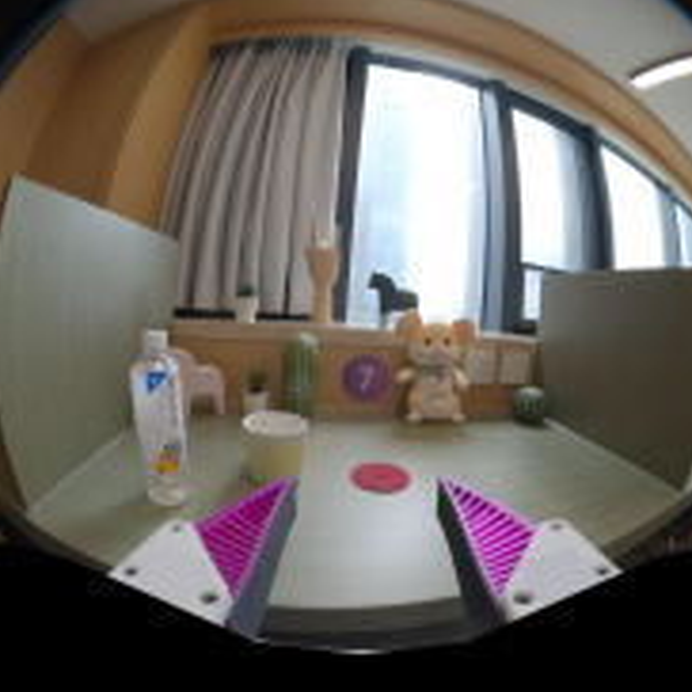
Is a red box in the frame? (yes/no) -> no
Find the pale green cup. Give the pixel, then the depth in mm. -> (275,439), 417 millimeters
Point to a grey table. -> (363,538)
